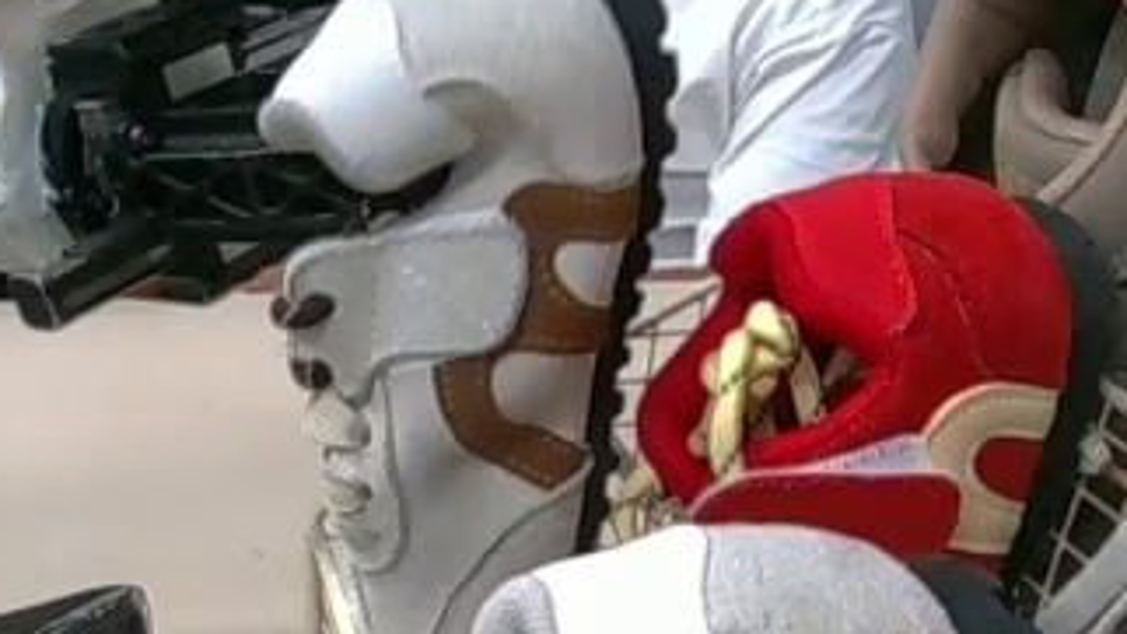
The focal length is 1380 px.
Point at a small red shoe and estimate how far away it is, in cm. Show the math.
Pixel: (883, 383)
Edges: (706, 325), (1098, 399)
Apparent size = √((1098 − 706)² + (399 − 325)²) = 399 px
Physical size ≈ 7.1 cm
Depth = focal length × physical size / apparent size = 1380 × 7.1 / 399 = 24.6 cm
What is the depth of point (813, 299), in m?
0.234
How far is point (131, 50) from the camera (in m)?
0.296
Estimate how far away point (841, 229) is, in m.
0.236
